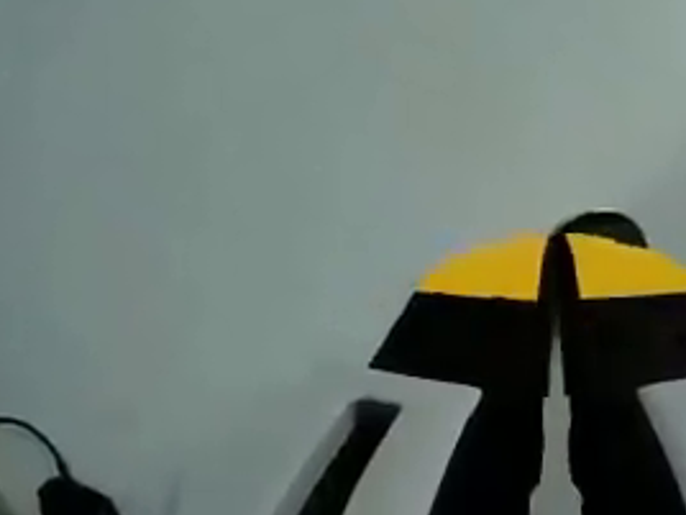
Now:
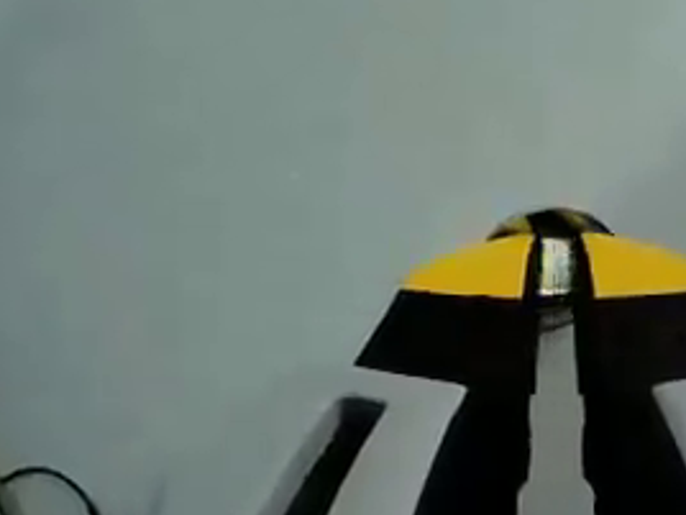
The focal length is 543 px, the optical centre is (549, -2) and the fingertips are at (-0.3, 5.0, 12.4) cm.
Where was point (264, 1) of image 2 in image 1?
out of view
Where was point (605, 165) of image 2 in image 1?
[613, 174]
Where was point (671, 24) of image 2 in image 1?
[685, 40]
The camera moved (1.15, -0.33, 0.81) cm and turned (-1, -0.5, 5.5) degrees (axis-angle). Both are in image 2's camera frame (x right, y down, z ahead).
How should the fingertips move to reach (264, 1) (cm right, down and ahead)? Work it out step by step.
Same point in image 1: out of view, so can't triangulate
Estimated depth ~ 23.9 cm
Right of the camera ~ -13.9 cm
Down from the camera ~ 0.1 cm
From the fingertips = (right, down, depth) - fingertips = (-13.9, 0.1, 23.9) - (-0.3, 5.0, 12.4) = (-13.6, -4.9, 11.5) cm
Between the fingers? no
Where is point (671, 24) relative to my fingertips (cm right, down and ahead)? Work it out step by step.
Same point in image 1: (685, 40)
Lens distortion: small
Without the rotation = (685, 40) rotated by (1, 0.5, -5.5) degrees = (693, 17)
Shift in x = 693 - 671 = 22 px
Pixels from centre = 693 - 549 = 144 px
Depth = (focal length * move right - pixels from centre * move ahead) / shift = (543 * 1.15 - 144 * 0.81) / 22 = (624.45 - 116.64) / 22 = 507.81 / 22 = 23.1 cm
Right of the camera = (x - centre x) * depth / focal length = (671 - 549) * 23.1 / 543 = 5.2 cm
Down from the camera = (y - centre y) * depth / focal length = (24 - (-2)) * 23.1 / 543 = 1.1 cm
From the fingertips = (right, down, depth) - fingertips = (5.2, 1.1, 23.1) - (-0.3, 5.0, 12.4) = (5.5, -3.9, 10.7) cm
Between the fingers? no
